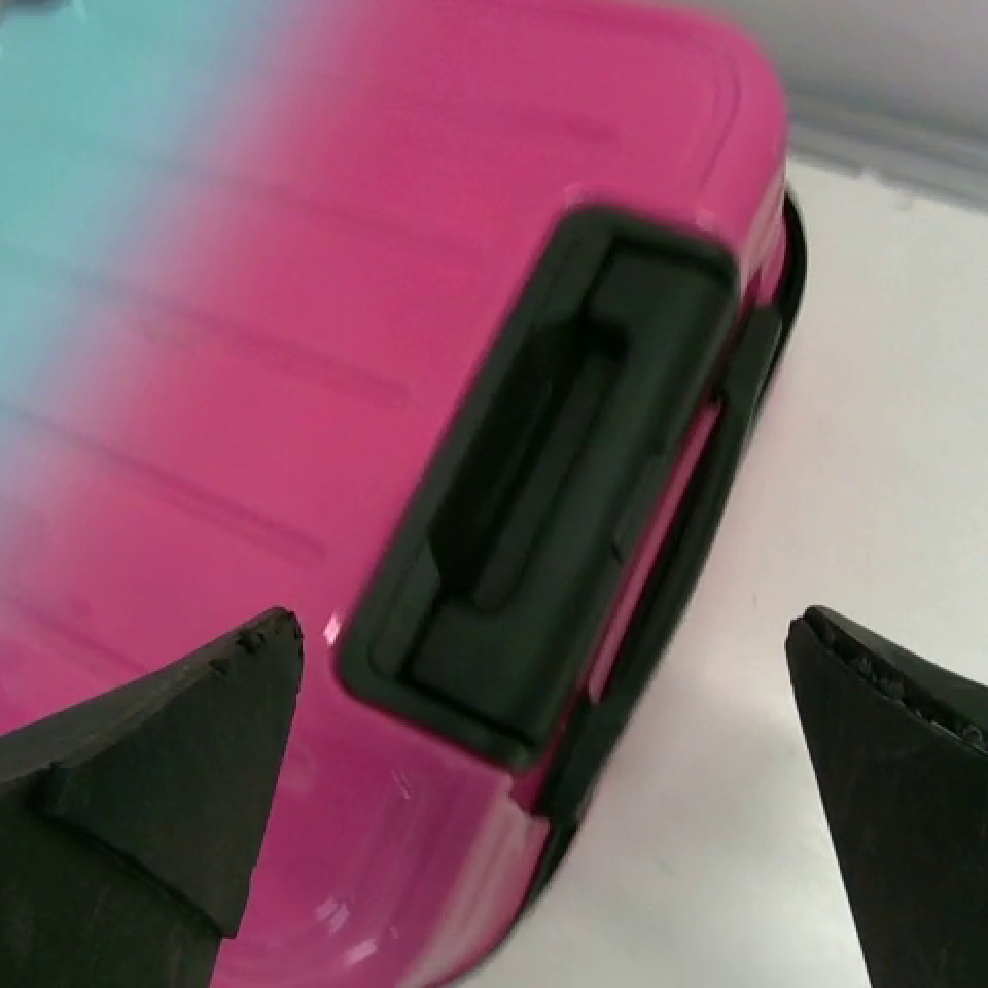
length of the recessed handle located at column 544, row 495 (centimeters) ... 17
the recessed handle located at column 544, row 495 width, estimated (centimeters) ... 7
